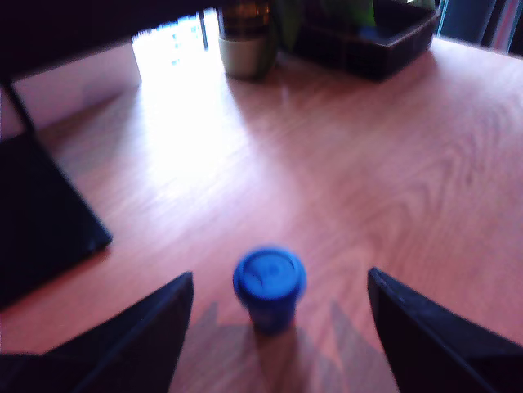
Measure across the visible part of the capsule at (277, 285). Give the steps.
True size ≈ 3.4 cm
Endpoints: (243, 305), (304, 270)
Size in pixels = √((304 − 243)² + (305 − 270)²) = 70 px
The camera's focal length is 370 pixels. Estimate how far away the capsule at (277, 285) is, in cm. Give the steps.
Distance = focal length × true size / size in pixels = 370 × 3.4 / 70 = 18.0 cm
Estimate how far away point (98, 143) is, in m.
0.34
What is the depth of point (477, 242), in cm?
23.8
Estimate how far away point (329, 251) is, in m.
0.24
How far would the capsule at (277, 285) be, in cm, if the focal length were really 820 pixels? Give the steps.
Distance = focal length × true size / size in pixels = 820 × 3.4 / 70 = 39.8 cm
